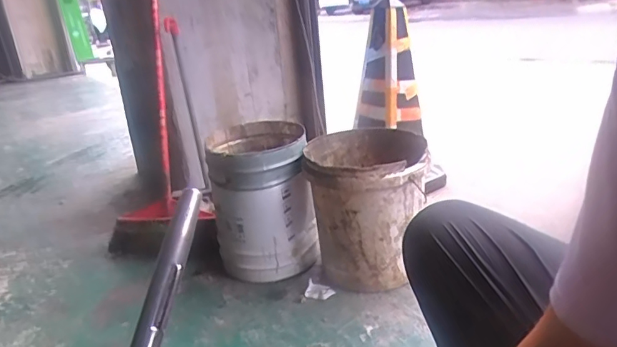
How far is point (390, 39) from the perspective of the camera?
5.699ft

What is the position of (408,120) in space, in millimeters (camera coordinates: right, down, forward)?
(376, -200, 1850)

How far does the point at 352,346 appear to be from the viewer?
0.986 meters

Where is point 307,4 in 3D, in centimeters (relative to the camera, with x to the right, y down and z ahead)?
(-0.3, -55.1, 160.3)

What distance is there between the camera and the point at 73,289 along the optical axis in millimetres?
1265

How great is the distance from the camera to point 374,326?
1.033m

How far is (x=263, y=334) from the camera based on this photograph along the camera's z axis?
1.043 metres

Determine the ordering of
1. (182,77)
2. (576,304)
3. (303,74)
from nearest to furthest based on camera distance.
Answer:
(576,304) < (182,77) < (303,74)

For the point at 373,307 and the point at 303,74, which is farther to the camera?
the point at 303,74

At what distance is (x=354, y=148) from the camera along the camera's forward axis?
126.7 cm

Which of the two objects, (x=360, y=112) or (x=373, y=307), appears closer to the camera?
(x=373, y=307)

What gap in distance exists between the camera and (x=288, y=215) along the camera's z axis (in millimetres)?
1175

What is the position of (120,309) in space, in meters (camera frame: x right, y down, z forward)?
(-0.439, 0.319, 1.152)

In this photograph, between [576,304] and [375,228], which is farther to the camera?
[375,228]

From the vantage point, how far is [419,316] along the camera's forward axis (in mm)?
1033

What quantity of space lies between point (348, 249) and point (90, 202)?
1103 millimetres

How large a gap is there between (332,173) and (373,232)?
161mm

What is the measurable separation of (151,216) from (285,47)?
2.395ft

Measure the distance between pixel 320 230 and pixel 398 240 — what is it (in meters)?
0.195

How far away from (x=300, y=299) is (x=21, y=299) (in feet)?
2.280

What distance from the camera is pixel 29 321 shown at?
1.132 m

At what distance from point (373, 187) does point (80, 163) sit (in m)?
1.638

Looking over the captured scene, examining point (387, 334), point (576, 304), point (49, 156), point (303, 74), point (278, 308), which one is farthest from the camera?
point (49, 156)
